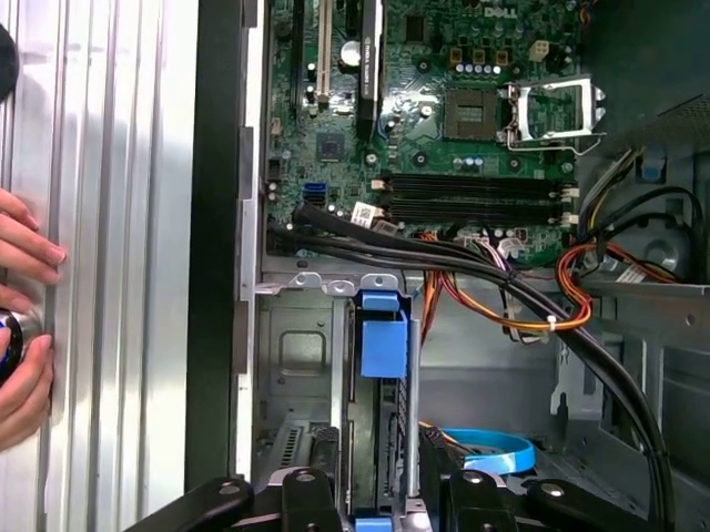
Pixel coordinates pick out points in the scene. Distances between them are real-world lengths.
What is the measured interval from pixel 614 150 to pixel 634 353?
16.4cm

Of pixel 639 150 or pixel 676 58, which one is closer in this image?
pixel 676 58

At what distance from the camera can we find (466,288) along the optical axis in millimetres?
363

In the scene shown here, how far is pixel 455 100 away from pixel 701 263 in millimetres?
238

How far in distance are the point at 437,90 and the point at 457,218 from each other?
0.10 meters

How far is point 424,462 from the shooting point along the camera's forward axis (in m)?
0.14

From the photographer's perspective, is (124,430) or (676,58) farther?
(124,430)

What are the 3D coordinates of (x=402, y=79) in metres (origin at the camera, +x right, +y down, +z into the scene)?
(0.037, -0.151, 0.344)

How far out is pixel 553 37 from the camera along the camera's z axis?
0.35m

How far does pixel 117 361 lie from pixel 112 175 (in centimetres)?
15.2

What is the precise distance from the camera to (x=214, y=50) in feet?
0.60

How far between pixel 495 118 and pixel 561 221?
0.10 metres

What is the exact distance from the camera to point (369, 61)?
0.899 feet

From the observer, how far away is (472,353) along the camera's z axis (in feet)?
1.19

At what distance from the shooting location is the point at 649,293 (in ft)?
0.85

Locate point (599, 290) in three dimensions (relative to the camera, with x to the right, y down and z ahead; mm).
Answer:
(173, 14, 308)

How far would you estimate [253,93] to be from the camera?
7.57 inches

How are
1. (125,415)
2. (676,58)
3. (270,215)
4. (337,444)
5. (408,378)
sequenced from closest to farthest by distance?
1. (337,444)
2. (408,378)
3. (676,58)
4. (270,215)
5. (125,415)

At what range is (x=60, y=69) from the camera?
13.88 inches

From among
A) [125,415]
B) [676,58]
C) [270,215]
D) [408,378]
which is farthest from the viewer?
[125,415]

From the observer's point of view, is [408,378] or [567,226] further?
[567,226]

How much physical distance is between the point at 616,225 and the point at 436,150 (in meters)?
0.16

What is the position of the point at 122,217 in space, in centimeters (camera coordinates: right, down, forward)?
(-18.9, -4.3, 35.4)
